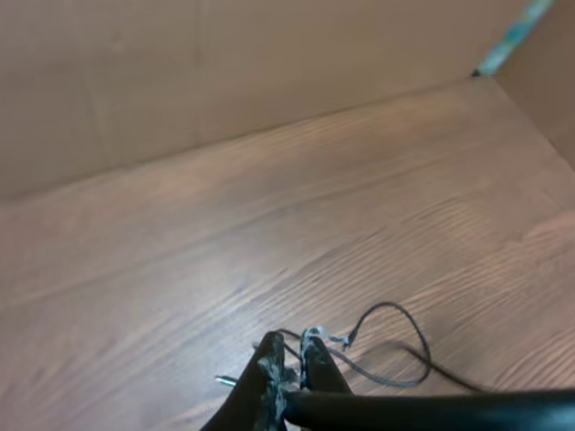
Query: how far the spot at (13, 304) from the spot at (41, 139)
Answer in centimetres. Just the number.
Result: 21.7
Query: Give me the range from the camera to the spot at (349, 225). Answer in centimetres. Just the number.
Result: 65.9
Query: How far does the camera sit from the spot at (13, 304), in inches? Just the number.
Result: 20.0
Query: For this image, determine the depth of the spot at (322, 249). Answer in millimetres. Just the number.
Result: 627
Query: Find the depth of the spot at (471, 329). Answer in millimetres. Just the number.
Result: 611
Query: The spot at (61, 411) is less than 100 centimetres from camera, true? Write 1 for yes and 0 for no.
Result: 1
